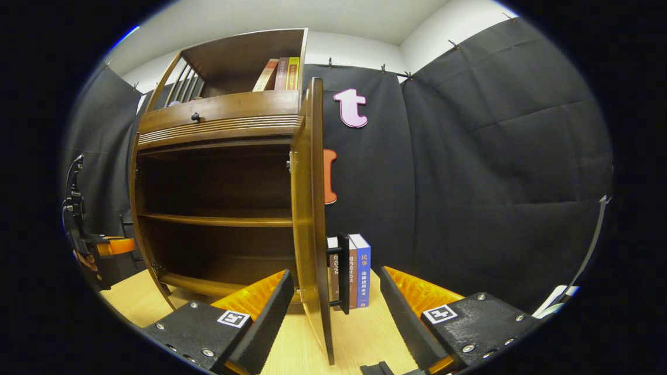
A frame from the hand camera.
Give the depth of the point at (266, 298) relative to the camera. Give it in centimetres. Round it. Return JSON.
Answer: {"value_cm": 10}
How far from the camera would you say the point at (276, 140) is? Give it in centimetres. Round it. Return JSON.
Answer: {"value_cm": 49}
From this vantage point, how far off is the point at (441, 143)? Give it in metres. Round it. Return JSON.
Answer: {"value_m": 0.90}
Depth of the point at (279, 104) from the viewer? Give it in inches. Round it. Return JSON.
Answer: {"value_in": 18}
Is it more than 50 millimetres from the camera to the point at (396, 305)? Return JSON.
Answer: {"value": true}
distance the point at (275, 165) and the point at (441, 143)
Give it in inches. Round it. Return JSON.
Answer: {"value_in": 35}
